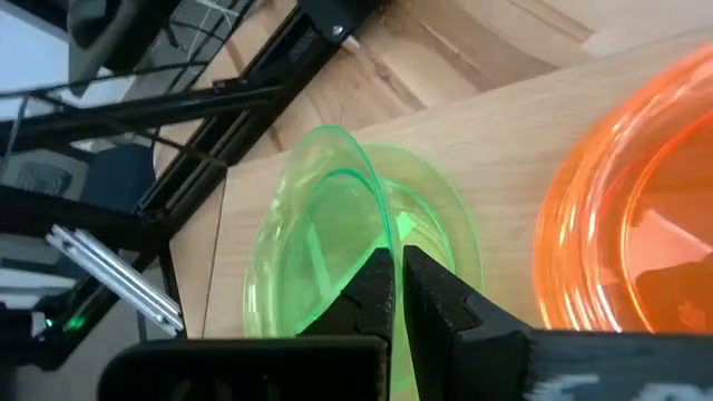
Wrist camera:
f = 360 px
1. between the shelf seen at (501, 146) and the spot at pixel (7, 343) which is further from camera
The spot at pixel (7, 343), by depth.
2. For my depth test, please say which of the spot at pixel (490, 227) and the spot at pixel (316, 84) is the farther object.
The spot at pixel (316, 84).
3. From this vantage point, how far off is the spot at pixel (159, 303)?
37.1 cm.
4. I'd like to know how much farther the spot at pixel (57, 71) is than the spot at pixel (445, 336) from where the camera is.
The spot at pixel (57, 71) sits 223.5 cm further back.
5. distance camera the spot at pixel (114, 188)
It's 123.9 cm away.
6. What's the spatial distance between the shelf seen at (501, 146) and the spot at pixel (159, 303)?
About 36.3 cm.
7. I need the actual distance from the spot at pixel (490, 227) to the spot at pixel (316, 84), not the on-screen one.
I get 23.5 cm.
